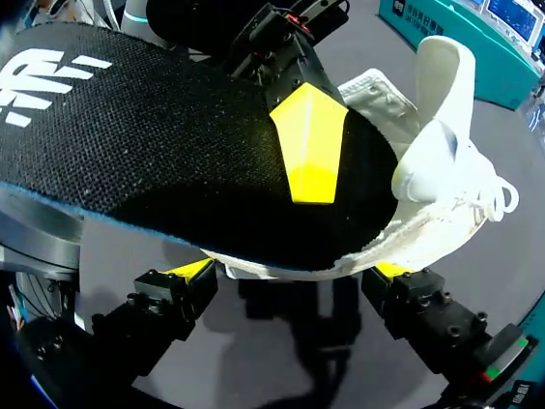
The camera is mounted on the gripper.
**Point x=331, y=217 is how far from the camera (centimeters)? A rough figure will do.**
8 cm

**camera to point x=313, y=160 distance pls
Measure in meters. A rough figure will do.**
0.06 m

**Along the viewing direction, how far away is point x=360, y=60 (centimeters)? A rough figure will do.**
25 cm

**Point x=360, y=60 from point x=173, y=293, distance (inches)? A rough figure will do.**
15 in

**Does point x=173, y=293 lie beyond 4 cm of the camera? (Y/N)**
Y

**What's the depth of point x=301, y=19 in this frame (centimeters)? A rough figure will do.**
7 cm

